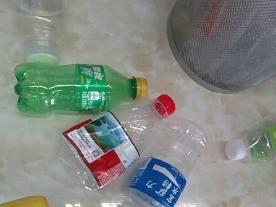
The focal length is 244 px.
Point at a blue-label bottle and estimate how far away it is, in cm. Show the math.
Pixel: (157, 185)
Opposite edges: (141, 166), (183, 189)
Size in pixels = √((183 − 141)² + (189 − 166)²) = 48 px
Real size ≈ 6.0 cm
Depth = focal length × real size ÷ size in pixels = 244 × 6.0 ÷ 48 = 30.5 cm
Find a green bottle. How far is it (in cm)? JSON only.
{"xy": [74, 89], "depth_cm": 28.3}
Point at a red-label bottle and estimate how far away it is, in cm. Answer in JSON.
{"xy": [102, 147], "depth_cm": 30.6}
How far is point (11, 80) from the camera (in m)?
0.312
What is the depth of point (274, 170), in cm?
45.5
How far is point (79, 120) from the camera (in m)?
0.334
